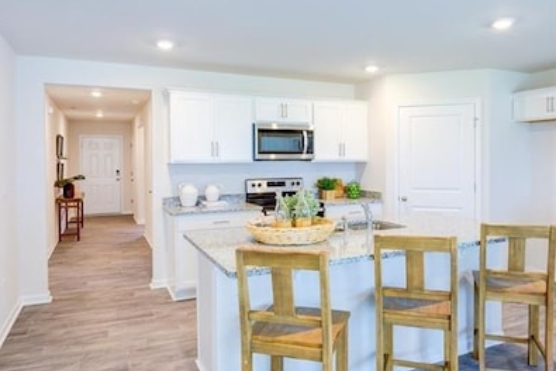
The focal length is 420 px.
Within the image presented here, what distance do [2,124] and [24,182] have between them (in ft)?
2.82

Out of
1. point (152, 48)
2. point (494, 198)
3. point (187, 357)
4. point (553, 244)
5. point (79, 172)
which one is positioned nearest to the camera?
point (553, 244)

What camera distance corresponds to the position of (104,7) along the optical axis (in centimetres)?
289

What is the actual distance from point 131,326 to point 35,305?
1265 mm

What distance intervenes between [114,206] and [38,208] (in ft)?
22.5

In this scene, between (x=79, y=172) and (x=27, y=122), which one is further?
(x=79, y=172)

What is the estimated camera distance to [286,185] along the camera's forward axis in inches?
213

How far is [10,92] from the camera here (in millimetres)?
4082

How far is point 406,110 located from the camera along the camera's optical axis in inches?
196

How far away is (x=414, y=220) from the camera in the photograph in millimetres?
3450

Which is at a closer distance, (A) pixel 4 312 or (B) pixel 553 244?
(B) pixel 553 244

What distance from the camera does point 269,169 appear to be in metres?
5.42

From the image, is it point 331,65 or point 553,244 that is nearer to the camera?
point 553,244

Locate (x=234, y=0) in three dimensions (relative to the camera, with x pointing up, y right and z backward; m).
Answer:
(1.20, -0.28, -2.71)

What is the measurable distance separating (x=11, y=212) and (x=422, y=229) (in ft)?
12.0

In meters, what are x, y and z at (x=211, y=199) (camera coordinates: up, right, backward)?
(-0.15, -0.73, -4.84)

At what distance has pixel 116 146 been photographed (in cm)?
1106

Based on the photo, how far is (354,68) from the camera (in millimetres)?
4689

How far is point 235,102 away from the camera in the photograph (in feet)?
15.9

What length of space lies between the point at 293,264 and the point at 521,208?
411cm

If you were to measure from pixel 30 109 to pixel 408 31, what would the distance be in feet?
12.2

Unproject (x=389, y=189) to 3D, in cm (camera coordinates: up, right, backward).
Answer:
(-4, 138, -515)

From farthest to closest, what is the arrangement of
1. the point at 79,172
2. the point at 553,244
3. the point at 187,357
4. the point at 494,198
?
the point at 79,172, the point at 494,198, the point at 187,357, the point at 553,244
